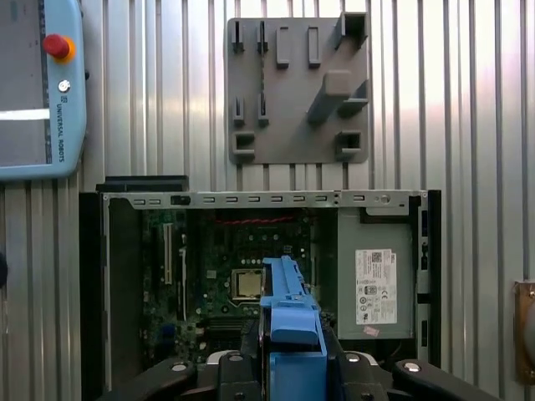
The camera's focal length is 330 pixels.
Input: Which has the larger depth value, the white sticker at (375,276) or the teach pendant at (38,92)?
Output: The teach pendant
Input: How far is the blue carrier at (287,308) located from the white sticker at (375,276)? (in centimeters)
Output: 23.0 centimeters
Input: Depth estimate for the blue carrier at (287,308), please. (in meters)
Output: 0.139 meters
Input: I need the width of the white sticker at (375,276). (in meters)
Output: 0.042 meters
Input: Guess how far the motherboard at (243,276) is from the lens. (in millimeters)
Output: 475 millimeters
